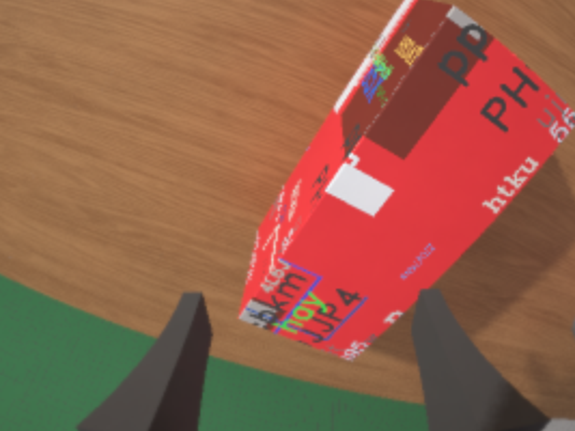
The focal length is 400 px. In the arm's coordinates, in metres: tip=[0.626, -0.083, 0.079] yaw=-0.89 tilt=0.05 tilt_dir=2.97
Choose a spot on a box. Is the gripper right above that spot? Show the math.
Box: at (399, 179)
Going straight down, the gripper lands at: (319, 119)
Offset right in the image ≈ 0.036 m
Offset up in the image ≈ 0.006 m (measured parallel to the ground, though from here the point appears below the landing spot)
Image right, in the arm's axes = (cos(yaw), sin(yaw)) = (cos(-0.89), sin(-0.89)) = (0.629, -0.777)
Image up, in the arm's axes = (-sin(yaw), cos(yaw)) = (0.777, 0.629)
Move = offset right × image right + offset up × image up = 0.036 × (0.629, -0.777) + 0.006 × (0.777, 0.629) = (0.027, -0.024) m
Target = tip + move = (0.626, -0.083) + (0.027, -0.024) = (0.653, -0.107) m
Distance to move = √(0.027² + (-0.024)²) = 0.036 m
Lined up (within 0.02 m)? 0.036 ≥ 0.02, so no
